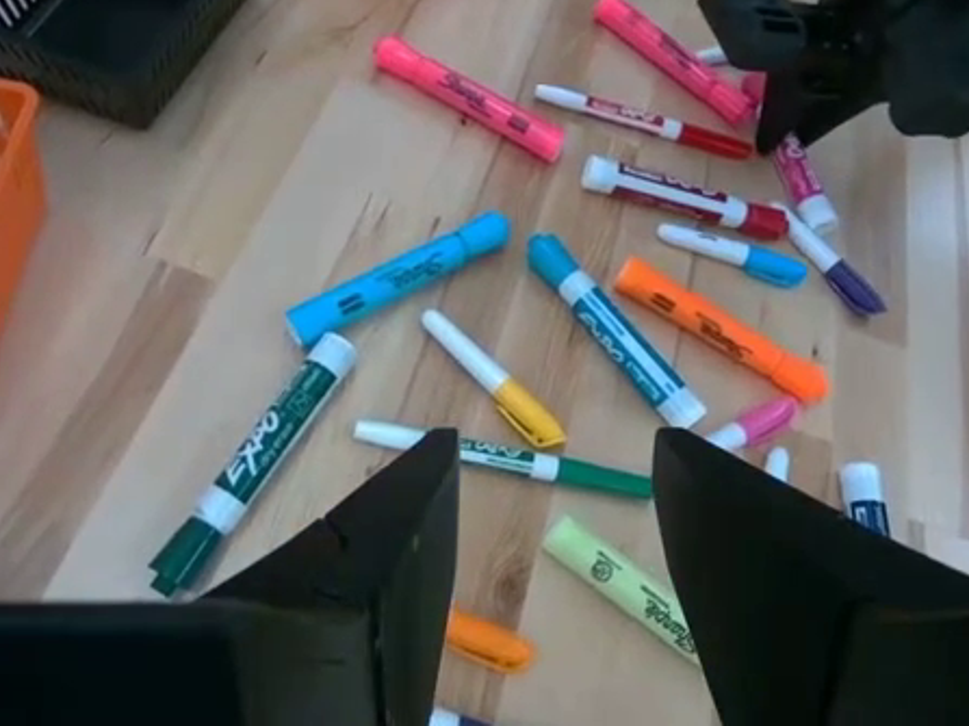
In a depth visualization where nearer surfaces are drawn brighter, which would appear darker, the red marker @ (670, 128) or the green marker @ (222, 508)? the red marker
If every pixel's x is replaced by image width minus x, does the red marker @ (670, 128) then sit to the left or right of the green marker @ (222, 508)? left
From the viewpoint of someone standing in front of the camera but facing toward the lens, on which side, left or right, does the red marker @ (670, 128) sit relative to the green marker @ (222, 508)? left
